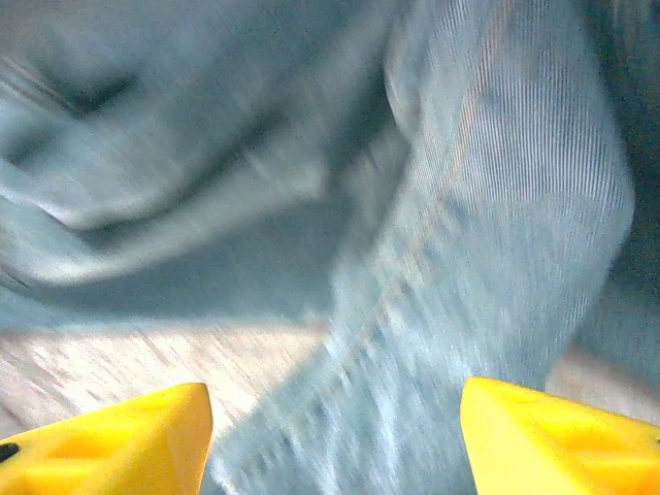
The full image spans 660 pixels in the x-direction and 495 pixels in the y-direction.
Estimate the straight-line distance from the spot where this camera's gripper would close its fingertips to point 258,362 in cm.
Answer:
16.9

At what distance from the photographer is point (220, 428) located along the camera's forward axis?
25.6 cm

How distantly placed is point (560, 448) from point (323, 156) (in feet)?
0.650

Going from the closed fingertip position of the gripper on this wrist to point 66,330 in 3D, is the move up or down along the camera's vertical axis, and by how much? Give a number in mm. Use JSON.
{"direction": "down", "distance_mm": 26}

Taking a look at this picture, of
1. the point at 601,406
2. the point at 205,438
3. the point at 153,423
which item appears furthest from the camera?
the point at 601,406

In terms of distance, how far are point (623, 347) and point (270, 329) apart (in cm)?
19.1

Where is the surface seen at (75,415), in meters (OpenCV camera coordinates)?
(-0.184, 0.120, 0.286)

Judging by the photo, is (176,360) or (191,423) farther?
(176,360)

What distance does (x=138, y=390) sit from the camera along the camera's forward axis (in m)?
0.274

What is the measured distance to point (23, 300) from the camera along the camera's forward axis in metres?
0.305

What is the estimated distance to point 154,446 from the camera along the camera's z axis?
2.63 inches

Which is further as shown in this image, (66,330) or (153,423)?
(66,330)

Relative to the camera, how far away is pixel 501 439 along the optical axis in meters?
0.074

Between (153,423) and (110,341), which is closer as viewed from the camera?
(153,423)

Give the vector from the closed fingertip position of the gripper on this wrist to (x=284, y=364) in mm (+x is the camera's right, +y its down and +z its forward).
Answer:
(-30, 36, 154)

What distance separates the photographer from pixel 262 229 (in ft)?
0.848

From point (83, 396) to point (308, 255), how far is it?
197 mm

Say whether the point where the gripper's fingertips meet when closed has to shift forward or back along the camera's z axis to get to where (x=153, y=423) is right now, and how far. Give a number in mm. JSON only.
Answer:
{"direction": "back", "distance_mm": 22}

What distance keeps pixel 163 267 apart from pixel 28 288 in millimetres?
118

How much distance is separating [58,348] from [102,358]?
42 millimetres

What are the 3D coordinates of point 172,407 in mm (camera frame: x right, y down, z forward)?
(-31, 31, 77)

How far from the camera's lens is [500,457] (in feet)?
0.242

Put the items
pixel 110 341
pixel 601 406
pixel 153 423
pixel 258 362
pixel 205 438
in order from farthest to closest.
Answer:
pixel 110 341 > pixel 258 362 > pixel 601 406 > pixel 205 438 > pixel 153 423

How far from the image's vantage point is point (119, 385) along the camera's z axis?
0.279 meters

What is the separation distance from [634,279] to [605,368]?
0.047 metres

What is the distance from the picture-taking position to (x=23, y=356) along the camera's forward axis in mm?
304

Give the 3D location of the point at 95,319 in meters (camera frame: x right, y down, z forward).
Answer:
(-0.169, 0.051, 0.286)
